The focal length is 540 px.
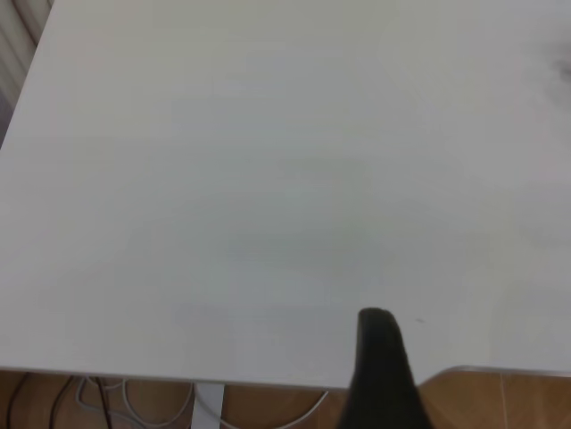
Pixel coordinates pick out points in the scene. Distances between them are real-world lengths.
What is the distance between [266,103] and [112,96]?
164mm

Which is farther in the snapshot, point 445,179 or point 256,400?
point 256,400

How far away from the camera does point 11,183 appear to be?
1.771 ft

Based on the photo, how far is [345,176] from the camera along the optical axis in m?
0.541

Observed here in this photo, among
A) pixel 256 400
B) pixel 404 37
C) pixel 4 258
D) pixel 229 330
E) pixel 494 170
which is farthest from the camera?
pixel 256 400

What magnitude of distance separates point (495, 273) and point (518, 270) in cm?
2.1

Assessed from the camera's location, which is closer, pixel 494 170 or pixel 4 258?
pixel 4 258

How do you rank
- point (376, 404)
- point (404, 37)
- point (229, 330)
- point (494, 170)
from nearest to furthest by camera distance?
point (376, 404) < point (229, 330) < point (494, 170) < point (404, 37)

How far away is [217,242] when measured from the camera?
1.671 ft

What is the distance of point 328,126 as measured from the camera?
568mm

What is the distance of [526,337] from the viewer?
46.7cm

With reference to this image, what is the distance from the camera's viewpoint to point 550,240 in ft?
1.665

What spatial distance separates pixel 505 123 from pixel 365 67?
15.9 centimetres

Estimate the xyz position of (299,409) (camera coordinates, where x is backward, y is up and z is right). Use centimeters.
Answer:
(-110.3, -37.9, 1.6)

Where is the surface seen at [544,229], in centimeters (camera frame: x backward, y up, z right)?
(-51.3, -0.8, 23.5)

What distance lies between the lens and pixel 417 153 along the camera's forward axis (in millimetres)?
552

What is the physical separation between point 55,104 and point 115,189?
0.130 meters

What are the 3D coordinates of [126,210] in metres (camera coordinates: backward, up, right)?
(-0.526, 0.010, -0.158)

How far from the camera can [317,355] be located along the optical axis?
1.513 ft

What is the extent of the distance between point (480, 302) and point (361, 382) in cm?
41.6

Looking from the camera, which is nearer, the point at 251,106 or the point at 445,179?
the point at 445,179

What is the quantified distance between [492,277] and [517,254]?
3.4cm

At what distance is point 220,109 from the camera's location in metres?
0.579
